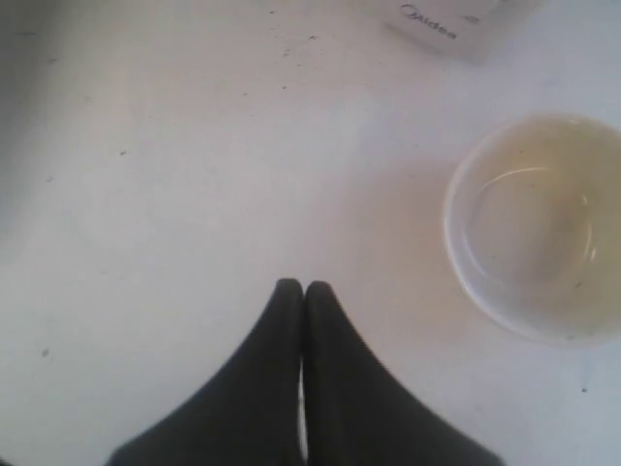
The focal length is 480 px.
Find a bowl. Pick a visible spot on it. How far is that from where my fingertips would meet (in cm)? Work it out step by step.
Where the fingertips would meet: pixel (307, 338), depth ≈ 12.0 cm
Bowl: pixel (539, 228), depth ≈ 30.2 cm
Forward = object depth − fingertip depth = 30.2 − 12.0 = 18.2 cm
Right of the fingertips ≈ 14.5 cm
Down from the fingertips ≈ -2.1 cm
Distance = √(forward² + right² + down²) = √(18.2² + 14.5² + (-2.1)²) = 23.4 cm
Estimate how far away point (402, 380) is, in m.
0.294
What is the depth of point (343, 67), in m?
0.328
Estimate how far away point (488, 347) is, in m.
0.296
